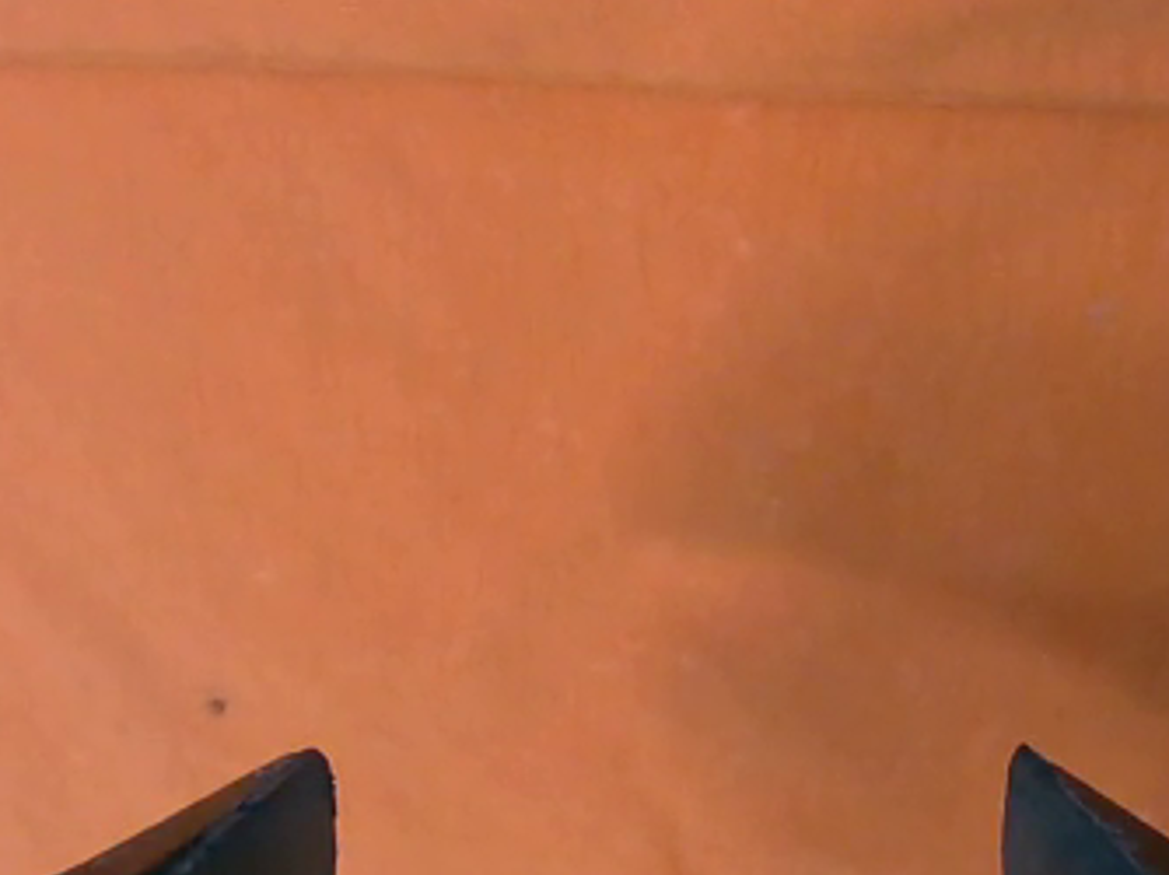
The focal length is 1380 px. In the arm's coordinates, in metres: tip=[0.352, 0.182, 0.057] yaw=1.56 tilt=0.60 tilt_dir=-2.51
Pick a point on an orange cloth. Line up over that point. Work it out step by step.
Orange cloth: at (663, 327)
Spot straight below the gripper: (797, 641)
Gap right in the picture ≈ -0.018 m
Gap up in the picture ≈ 0.041 m
Picture right, in the arm's axes = (cos(yaw), sin(yaw)) = (cos(1.56), sin(1.56)) = (0.011, 1.000)
Picture up, in the arm's axes = (-sin(yaw), cos(yaw)) = (-1.000, 0.011)
Move = gap right × picture right + gap up × picture up = -0.018 × (0.011, 1.000) + 0.041 × (-1.000, 0.011) = (-0.041, -0.018) m
New position = tip + move = (0.352, 0.182) + (-0.041, -0.018) = (0.311, 0.164) m
Distance to move = √((-0.041)² + (-0.018)²) = 0.045 m
Lined up already (within 0.02 m)? 0.045 ≥ 0.02, so no
